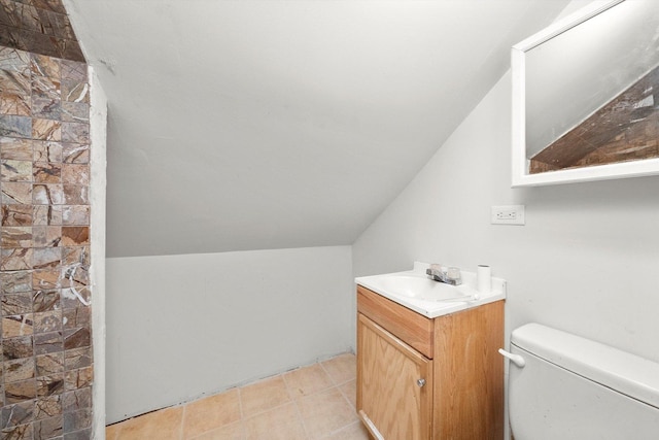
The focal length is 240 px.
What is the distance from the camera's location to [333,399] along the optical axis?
5.37ft

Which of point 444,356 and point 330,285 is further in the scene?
point 330,285

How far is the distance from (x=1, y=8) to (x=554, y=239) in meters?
1.83

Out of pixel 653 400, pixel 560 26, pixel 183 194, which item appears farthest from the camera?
pixel 183 194

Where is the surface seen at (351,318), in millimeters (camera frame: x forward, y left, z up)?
(2182, -199, -889)

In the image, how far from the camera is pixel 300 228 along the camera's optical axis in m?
1.74

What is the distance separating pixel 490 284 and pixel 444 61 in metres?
0.98

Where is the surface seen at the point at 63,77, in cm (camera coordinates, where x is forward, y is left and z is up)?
(74, 81, 43)

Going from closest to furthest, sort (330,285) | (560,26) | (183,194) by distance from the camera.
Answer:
(560,26)
(183,194)
(330,285)

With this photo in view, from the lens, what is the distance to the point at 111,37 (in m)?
0.72

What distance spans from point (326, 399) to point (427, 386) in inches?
39.9

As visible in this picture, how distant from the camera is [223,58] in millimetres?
820

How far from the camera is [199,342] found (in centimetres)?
165

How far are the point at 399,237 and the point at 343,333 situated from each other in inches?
42.1

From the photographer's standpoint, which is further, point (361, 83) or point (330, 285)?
point (330, 285)

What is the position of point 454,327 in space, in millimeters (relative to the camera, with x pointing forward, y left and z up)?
(940, -485, -415)

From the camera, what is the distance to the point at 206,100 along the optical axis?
36.2 inches

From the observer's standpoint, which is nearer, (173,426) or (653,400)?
(653,400)

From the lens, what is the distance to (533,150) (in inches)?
37.2

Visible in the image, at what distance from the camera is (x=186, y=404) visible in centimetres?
160

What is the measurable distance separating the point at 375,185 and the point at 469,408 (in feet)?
3.86

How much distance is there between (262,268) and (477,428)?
148 cm

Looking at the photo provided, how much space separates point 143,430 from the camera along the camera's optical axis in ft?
4.61
